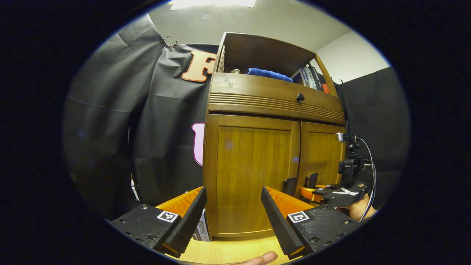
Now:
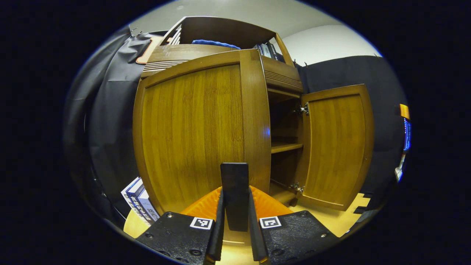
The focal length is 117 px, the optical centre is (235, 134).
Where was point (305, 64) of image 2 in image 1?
[341, 81]
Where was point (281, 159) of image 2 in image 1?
hidden
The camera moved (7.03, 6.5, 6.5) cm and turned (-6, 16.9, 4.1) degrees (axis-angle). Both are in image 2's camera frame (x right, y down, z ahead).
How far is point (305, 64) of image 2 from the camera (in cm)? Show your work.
Match in image 1: (341, 81)
Lens distortion: too large to triangulate
Depth ≈ 92.7 cm
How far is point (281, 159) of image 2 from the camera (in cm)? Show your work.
Match in image 1: hidden, so can't triangulate
Depth ≈ 54.0 cm
